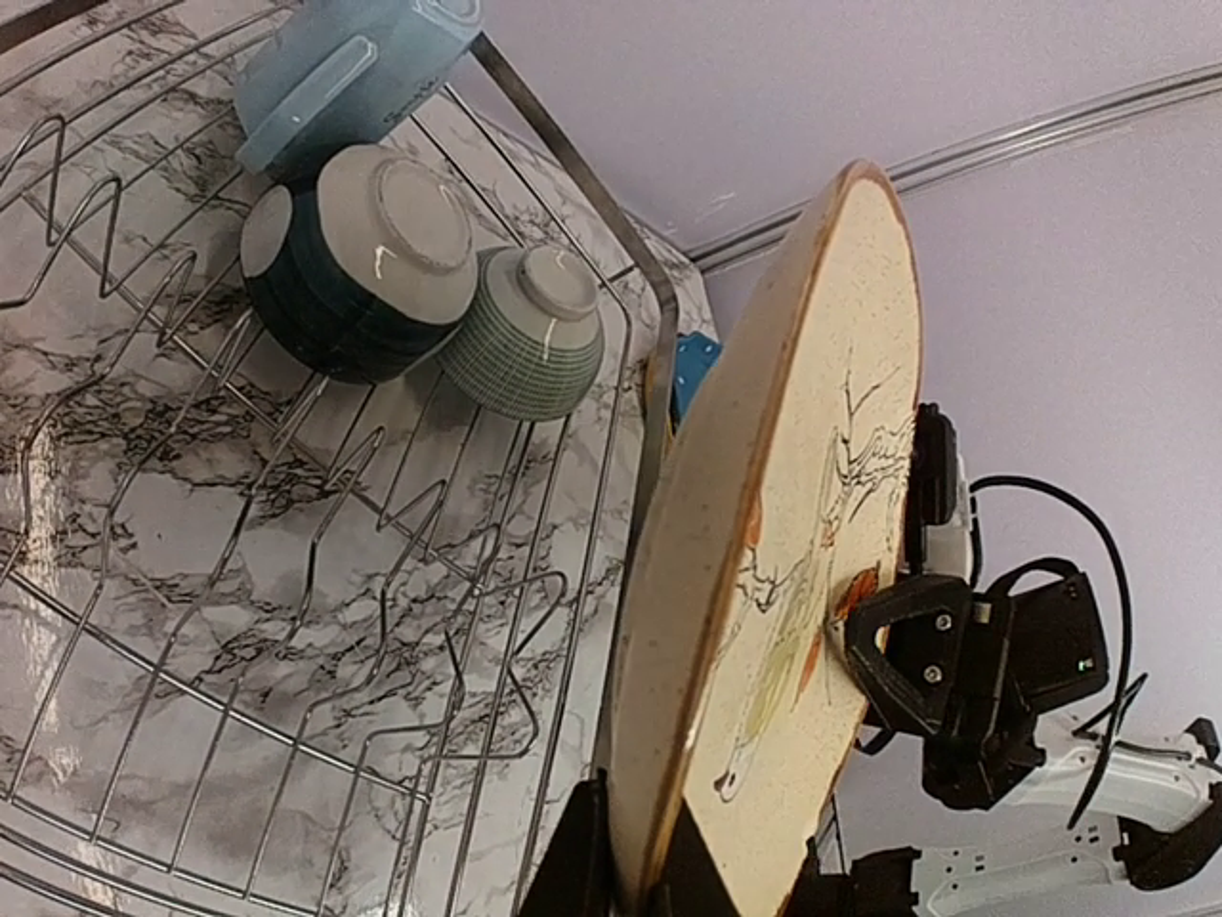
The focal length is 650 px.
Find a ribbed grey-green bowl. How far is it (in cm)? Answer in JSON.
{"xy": [524, 342], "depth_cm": 31.9}
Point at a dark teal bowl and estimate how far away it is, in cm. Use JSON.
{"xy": [354, 258], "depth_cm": 22.3}
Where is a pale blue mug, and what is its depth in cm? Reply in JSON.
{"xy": [354, 65], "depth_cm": 21.2}
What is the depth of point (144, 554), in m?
0.196
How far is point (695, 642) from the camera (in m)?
0.066
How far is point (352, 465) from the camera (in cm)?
29.6
